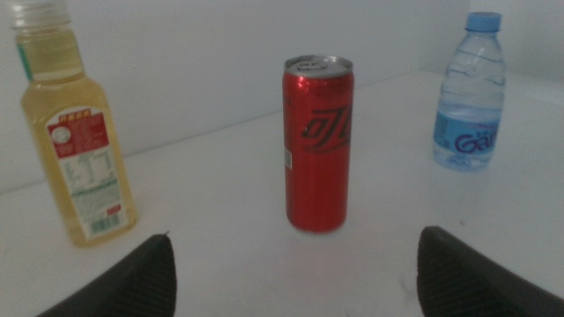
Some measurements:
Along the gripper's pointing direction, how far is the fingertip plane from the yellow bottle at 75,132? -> Roughly 0.189 metres ahead of the tips.
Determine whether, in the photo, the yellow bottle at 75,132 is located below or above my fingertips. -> In the photo, the yellow bottle at 75,132 is above the fingertips.
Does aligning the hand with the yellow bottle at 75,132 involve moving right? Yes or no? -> no
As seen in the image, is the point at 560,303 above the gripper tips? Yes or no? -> No.
